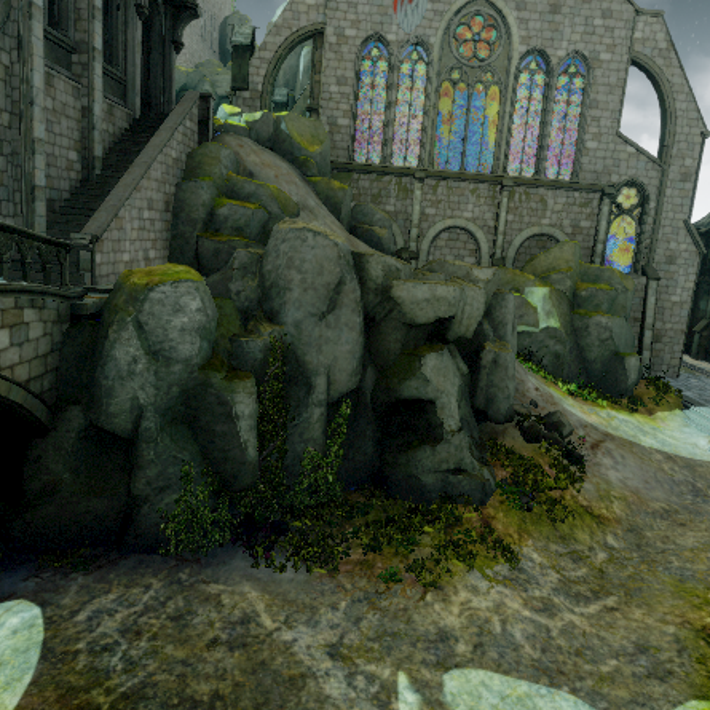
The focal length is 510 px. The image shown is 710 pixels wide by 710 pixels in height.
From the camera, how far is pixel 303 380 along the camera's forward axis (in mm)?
15067

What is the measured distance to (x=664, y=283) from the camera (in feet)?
95.7

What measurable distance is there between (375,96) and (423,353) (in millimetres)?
36176

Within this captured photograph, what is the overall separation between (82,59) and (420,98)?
57.9m

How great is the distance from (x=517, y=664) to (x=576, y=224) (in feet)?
79.7

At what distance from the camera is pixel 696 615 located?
1204cm

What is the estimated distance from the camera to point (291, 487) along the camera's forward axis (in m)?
15.3

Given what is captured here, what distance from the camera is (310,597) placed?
12277mm

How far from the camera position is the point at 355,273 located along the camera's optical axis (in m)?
15.2

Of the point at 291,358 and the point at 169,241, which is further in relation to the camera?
the point at 169,241

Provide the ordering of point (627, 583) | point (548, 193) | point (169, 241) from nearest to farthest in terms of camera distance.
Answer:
point (627, 583) < point (169, 241) < point (548, 193)

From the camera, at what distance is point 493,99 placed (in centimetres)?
4342

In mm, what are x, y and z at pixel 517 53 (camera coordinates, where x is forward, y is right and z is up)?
(26538, 8922, 16540)

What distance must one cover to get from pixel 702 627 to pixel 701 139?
87.3ft

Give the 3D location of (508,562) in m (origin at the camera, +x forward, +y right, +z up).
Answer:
(13.50, 3.95, -5.27)

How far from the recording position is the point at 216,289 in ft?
48.7

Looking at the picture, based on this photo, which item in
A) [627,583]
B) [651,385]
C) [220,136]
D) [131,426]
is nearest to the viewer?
[131,426]

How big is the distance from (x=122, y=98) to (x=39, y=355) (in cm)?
1321

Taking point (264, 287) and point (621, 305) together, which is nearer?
point (264, 287)

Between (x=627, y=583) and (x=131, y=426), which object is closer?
(x=131, y=426)

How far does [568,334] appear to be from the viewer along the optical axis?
25162 mm

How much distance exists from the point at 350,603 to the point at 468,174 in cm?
2305

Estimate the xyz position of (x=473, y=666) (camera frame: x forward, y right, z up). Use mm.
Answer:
(10581, 2353, -6110)
